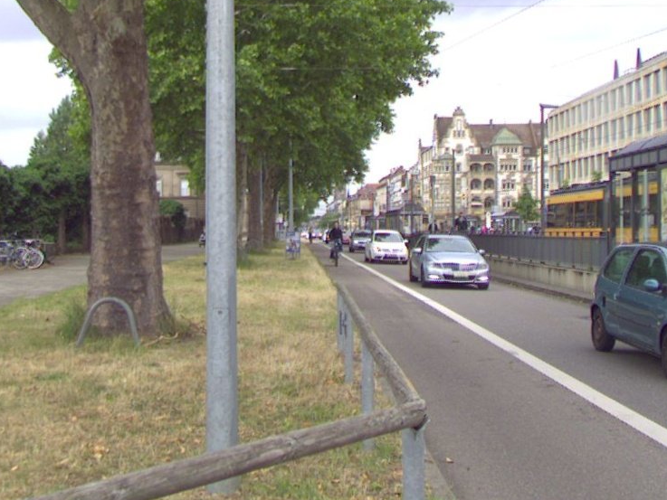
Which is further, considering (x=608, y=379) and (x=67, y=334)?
(x=67, y=334)

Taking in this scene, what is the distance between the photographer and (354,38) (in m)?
30.0

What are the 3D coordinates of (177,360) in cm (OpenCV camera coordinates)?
(-161, 110, 915)

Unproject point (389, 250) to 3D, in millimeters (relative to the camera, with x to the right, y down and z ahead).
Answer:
(2478, 13, 41991)

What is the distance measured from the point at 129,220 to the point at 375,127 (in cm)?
1754

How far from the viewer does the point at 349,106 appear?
51.0m

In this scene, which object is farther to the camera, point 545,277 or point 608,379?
point 545,277

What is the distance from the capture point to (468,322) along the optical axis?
1503cm

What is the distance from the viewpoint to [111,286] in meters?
10.5

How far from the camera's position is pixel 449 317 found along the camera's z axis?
15822 mm

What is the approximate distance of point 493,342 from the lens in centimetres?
1259

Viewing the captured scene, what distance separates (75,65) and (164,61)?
56.4ft

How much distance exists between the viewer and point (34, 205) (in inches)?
1558

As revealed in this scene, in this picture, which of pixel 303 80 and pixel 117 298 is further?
pixel 303 80

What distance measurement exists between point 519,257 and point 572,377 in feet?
56.2

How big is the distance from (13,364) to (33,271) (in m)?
18.3

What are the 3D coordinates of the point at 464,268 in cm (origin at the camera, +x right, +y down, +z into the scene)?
(338, 44, 2452)

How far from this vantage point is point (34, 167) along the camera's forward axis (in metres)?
39.7

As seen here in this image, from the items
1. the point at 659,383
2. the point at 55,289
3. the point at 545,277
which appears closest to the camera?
the point at 659,383

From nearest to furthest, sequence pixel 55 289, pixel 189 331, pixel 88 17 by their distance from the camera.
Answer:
pixel 88 17, pixel 189 331, pixel 55 289

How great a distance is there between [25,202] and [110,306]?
87.6ft

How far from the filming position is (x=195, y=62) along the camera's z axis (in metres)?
28.6

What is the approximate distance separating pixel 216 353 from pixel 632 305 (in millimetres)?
4936
